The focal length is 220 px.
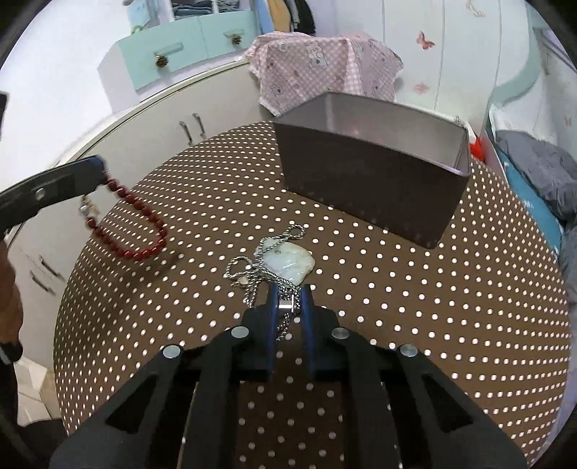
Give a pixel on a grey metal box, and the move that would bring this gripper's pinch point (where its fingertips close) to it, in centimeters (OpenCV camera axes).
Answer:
(379, 180), offset (5.8, -7.2, 0.3)

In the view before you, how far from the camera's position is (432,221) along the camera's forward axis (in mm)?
125

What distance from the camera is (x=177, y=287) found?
15.0cm

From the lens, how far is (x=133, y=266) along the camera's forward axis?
0.553 feet

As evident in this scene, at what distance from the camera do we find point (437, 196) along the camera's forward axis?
0.110 meters

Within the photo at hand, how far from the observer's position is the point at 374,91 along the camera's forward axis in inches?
36.16

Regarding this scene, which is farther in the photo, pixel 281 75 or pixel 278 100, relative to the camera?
pixel 278 100

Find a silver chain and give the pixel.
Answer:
[249, 274]

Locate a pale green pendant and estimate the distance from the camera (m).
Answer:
(287, 264), 0.142 m

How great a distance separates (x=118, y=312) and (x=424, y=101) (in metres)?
1.726

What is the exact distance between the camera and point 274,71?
0.835 m

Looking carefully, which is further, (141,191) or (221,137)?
(221,137)

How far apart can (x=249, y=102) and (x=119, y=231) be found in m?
0.929

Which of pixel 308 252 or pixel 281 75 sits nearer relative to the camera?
pixel 308 252

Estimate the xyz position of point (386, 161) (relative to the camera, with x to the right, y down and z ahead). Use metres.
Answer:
(0.059, -0.045, 0.119)

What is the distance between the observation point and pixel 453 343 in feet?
0.317

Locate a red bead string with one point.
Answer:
(126, 223)

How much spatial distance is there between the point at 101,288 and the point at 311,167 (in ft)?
0.731

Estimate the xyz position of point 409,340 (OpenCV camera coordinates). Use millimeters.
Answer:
(71, 61, 106)

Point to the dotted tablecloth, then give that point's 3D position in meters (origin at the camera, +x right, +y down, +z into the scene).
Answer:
(397, 307), at (0.067, 0.044, 0.121)

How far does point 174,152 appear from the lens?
0.698 m

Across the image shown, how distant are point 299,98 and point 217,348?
1.061m

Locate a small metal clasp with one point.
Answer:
(285, 307)
